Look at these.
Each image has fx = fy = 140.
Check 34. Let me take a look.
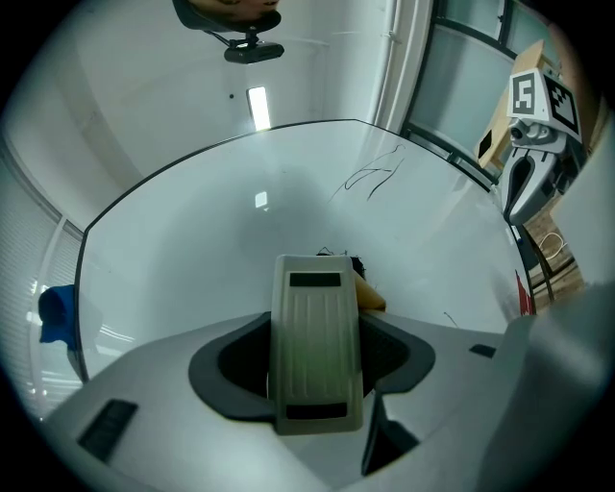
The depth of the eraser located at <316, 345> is 83 mm.
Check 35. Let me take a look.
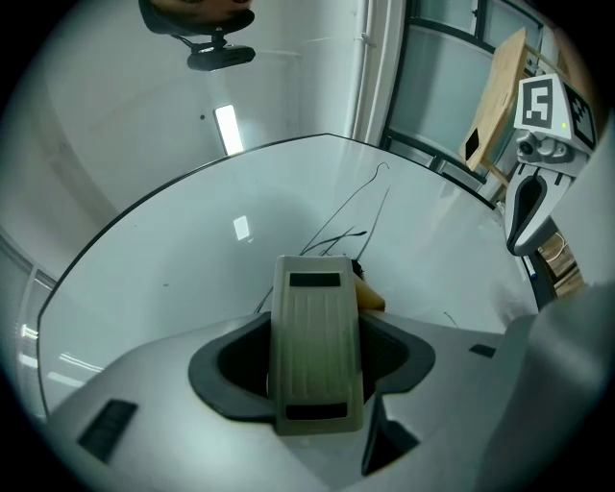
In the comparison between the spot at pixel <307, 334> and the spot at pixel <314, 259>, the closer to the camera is the spot at pixel <307, 334>.
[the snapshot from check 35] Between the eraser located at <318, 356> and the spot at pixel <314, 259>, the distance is 55 mm.
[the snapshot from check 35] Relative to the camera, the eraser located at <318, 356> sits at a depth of 64 mm.
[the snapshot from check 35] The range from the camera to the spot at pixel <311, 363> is 61 mm.
